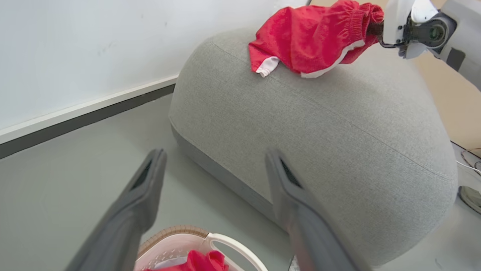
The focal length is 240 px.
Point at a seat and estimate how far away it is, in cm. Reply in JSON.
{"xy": [315, 145], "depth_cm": 41.8}
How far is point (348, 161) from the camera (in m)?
0.400
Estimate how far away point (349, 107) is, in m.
0.415
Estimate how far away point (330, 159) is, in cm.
41.1
